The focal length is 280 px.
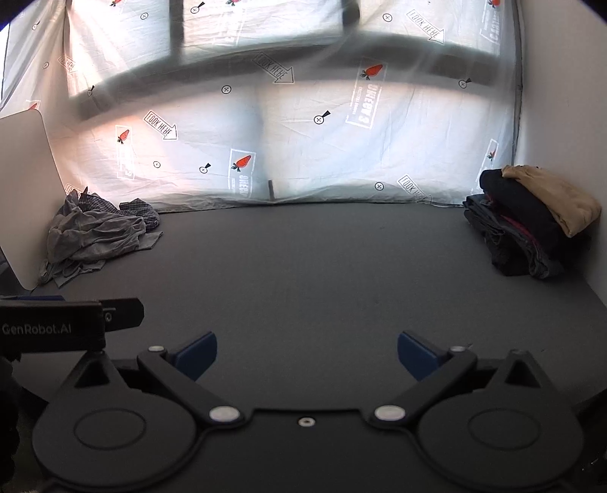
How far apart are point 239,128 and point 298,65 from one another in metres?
0.269

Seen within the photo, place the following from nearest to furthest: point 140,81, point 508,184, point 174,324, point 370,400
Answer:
point 370,400 → point 174,324 → point 508,184 → point 140,81

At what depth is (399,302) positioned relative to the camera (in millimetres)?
515

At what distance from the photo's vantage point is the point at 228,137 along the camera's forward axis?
0.799 meters

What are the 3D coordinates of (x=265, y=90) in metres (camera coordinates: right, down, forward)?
(-0.132, -0.516, 0.719)

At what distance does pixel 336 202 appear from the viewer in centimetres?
93.0

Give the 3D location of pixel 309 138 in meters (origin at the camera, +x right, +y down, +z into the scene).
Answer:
(-0.003, -0.383, 0.806)

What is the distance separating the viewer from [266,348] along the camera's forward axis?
1.448 ft

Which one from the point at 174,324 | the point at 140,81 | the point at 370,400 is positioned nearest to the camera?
the point at 370,400

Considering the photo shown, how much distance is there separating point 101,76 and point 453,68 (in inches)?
47.09

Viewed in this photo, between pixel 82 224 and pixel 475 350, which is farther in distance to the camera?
pixel 82 224

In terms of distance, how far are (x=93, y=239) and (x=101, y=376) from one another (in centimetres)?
86.5

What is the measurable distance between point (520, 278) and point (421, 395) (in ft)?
2.215

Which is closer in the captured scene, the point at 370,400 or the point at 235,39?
the point at 370,400

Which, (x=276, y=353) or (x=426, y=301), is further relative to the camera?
(x=426, y=301)

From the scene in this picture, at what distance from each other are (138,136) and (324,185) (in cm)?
68.3

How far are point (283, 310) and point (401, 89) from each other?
72.2 centimetres

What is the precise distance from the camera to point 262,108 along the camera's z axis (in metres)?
0.750

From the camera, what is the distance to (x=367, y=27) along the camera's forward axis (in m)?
0.601

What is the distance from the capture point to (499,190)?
1.971 ft

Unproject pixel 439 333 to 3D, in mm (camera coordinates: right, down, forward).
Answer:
(222, 120, 440)

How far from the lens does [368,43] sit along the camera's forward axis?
0.630 m

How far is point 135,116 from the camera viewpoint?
73.7 cm
